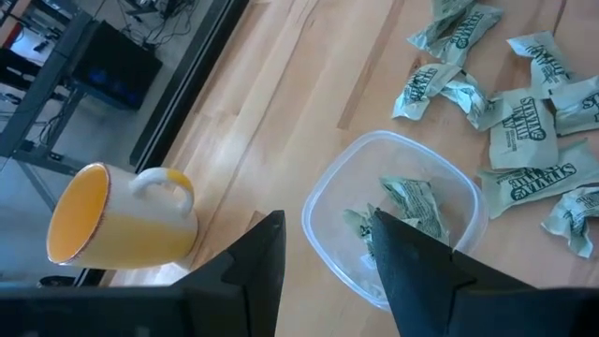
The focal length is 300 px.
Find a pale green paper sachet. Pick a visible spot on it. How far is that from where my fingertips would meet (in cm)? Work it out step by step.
Where the fingertips would meet: pixel (330, 224), depth ≈ 11.0 cm
Pale green paper sachet: pixel (575, 97), depth ≈ 17.0 cm
Ahead = object depth - fingertip depth = 17.0 - 11.0 = 6.0 cm
Right of the fingertips ≈ 14.4 cm
Down from the fingertips ≈ -6.1 cm
Distance = √(ahead² + right² + down²) = √(6.0² + 14.4² + (-6.1)²) = 16.8 cm
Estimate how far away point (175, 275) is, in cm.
31.0
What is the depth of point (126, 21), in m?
2.736
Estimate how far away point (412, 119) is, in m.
0.220
